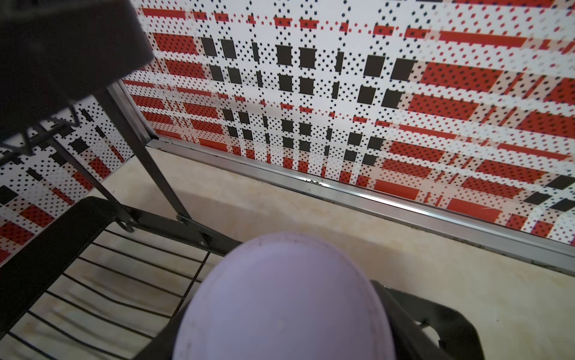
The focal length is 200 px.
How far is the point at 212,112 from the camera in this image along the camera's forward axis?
0.368m

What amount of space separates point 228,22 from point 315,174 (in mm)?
254

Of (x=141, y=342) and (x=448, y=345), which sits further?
(x=141, y=342)

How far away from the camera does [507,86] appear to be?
0.206 m

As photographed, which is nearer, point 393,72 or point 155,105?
point 393,72

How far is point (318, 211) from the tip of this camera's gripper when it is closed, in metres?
0.216

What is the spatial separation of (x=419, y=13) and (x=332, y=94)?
11.3cm

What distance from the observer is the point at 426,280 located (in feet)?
0.804

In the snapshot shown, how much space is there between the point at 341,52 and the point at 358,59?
0.021m

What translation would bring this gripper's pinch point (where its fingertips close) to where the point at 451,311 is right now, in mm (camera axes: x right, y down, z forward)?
(131, 51, 69)

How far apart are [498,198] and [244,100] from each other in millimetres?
411

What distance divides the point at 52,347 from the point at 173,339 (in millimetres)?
264

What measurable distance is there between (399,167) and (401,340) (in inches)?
11.82

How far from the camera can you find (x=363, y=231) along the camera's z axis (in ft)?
0.940

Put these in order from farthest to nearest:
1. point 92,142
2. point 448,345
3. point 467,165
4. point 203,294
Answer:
point 92,142, point 467,165, point 448,345, point 203,294

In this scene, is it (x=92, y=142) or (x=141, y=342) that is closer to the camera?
(x=141, y=342)

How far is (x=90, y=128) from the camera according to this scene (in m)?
0.375

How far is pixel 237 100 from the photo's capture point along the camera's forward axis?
0.331 m

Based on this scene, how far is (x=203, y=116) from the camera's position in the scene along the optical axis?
1.251 ft

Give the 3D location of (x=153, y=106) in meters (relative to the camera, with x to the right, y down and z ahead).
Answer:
(-0.271, -0.132, 0.399)

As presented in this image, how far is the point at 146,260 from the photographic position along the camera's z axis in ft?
0.820

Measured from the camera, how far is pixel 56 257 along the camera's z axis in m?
0.228

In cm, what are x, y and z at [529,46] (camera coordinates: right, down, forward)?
(21.4, -11.1, 18.1)

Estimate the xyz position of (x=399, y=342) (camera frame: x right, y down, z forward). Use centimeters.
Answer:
(3.5, 5.0, 6.5)

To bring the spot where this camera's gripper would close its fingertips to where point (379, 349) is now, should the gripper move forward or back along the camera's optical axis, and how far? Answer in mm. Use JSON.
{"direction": "back", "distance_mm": 33}

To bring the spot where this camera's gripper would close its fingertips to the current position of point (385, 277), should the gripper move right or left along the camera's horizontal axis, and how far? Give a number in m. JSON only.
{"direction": "right", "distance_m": 0.116}

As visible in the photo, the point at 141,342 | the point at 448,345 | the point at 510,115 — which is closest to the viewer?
the point at 448,345
